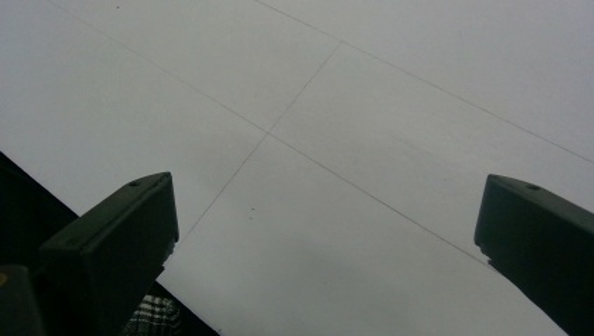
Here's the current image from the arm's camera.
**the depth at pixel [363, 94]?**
~0.210 m.

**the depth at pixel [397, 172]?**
~0.190 m.

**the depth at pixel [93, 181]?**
~0.194 m.

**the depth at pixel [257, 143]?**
~0.200 m.

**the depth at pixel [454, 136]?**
~0.197 m.

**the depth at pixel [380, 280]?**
~0.167 m.

